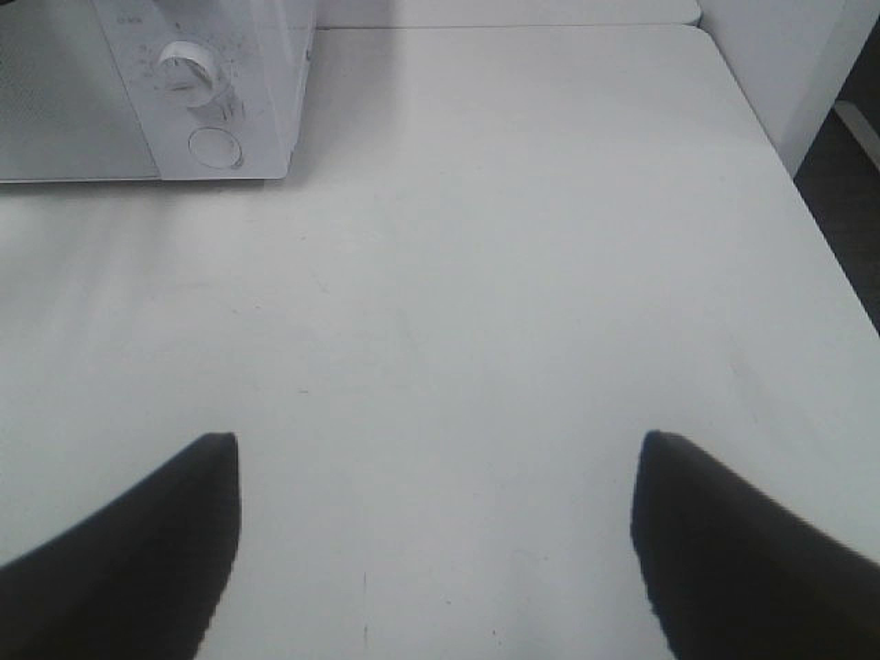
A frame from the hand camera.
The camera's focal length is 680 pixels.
To get the knob at [187, 68] to the position of the microwave at [167, 90], move it in camera terms 1.7cm to the left, 1.0cm down and 1.2cm forward.
Given the location of the microwave at [167, 90], the move that brings the small round button at [215, 147] there in camera terms is 1.2cm to the left, 2.3cm up and 5.5cm back.
